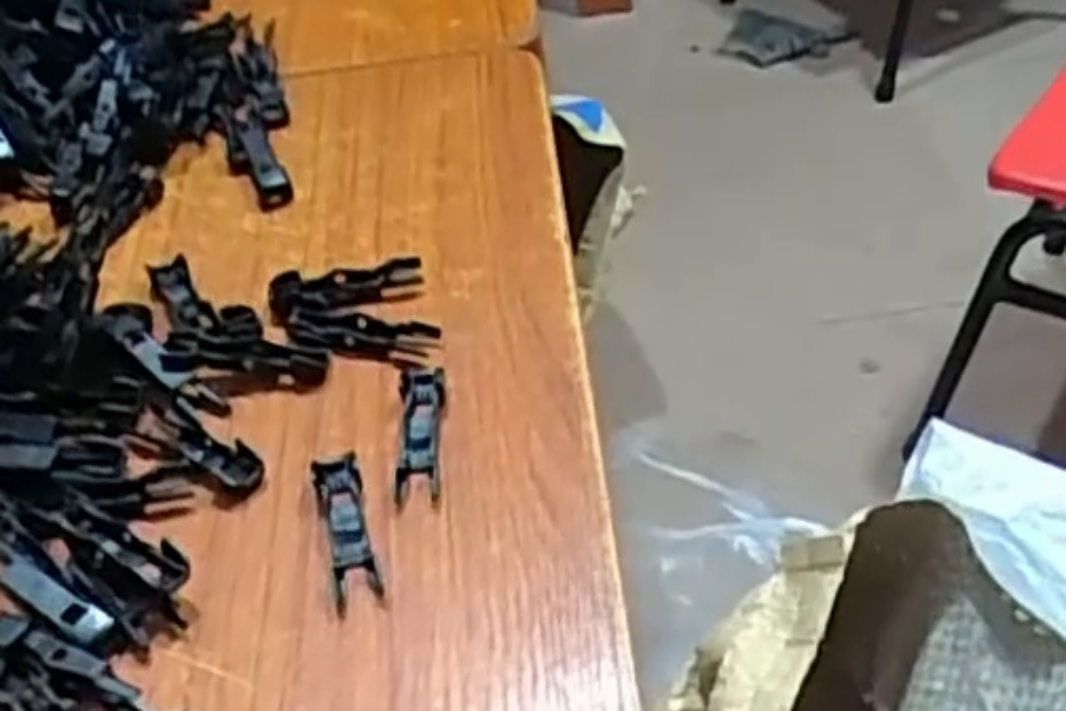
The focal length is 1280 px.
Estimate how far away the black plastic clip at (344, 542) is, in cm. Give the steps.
Endpoints: (312, 461), (343, 612)
True span: about 4.5 cm
Span in the image = sqrt((343 - 312)^2 + (612 - 461)^2) = 154 px
Depth = focal length * true span / span in the image = 1280 * 4.5 / 154 = 37.4 cm
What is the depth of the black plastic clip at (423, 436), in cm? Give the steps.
Endpoints: (408, 366), (401, 505)
True span: about 4.4 cm
Span in the image = sqrt((408 - 401)^2 + (505 - 366)^2) = 139 px
Depth = focal length * true span / span in the image = 1280 * 4.4 / 139 = 40.5 cm
